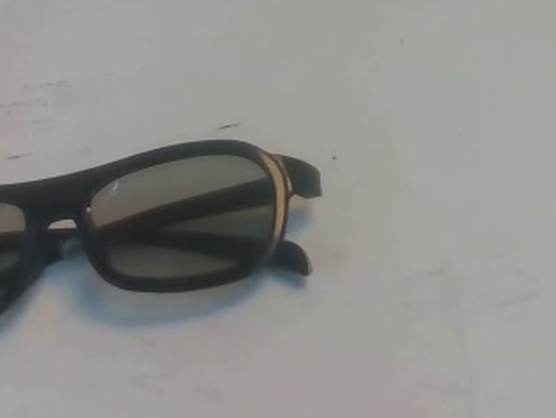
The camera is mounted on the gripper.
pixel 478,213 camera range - 14.0 inches
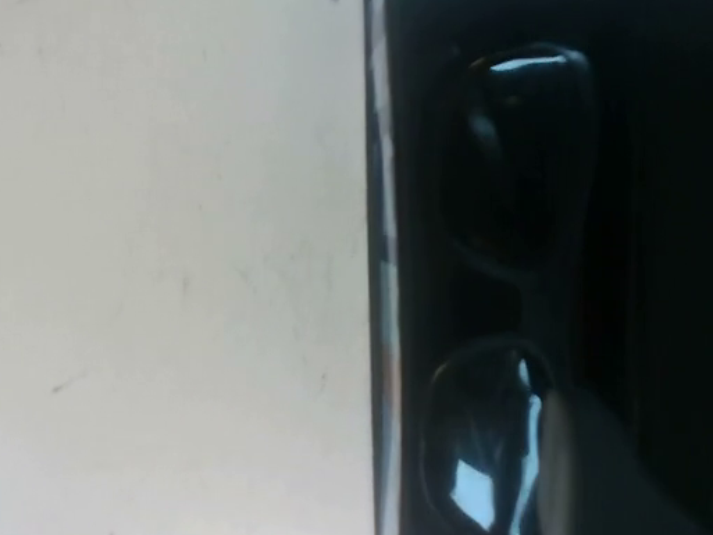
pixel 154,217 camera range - 9.3 inches
